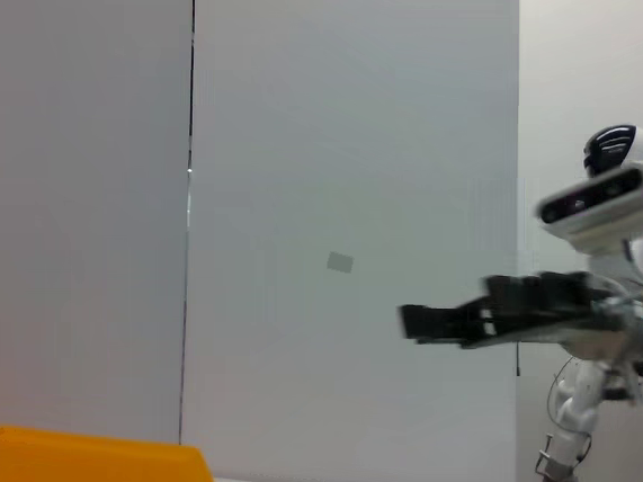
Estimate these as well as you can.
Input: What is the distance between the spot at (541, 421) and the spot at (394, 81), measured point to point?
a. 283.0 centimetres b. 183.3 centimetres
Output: b
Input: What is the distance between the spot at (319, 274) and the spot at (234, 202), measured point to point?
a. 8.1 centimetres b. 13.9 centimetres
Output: b
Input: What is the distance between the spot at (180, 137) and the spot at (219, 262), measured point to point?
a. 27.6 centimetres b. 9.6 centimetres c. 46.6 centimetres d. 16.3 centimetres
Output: d
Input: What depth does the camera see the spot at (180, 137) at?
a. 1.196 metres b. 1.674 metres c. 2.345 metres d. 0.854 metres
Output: d
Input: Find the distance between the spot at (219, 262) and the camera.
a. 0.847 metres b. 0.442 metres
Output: a
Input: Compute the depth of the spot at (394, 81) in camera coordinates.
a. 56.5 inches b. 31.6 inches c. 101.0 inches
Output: b
